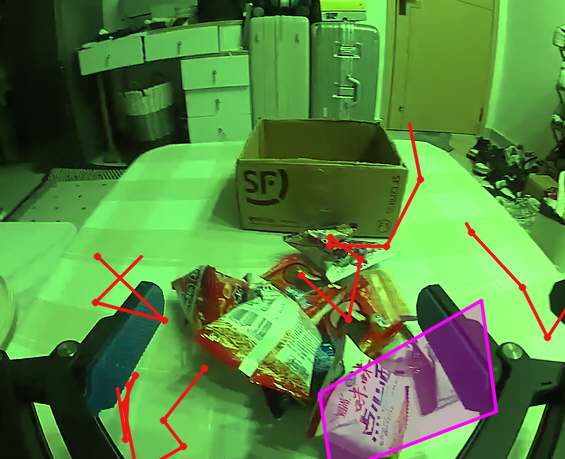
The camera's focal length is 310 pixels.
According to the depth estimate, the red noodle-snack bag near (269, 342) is 0.213 m from the camera.
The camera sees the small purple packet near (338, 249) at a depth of 0.356 m.
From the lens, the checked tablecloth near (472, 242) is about 0.430 m away.
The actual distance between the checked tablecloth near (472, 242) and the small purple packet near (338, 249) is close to 0.255 m.
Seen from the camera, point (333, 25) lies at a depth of 1.411 m.
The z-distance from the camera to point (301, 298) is 0.325 m.
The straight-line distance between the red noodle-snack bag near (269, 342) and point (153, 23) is 2.099 m.
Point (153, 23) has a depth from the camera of 1.520 m.
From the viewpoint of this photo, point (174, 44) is 1.484 m away.
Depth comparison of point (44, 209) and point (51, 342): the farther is point (44, 209).
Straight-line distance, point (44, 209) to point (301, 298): 1.922 m.
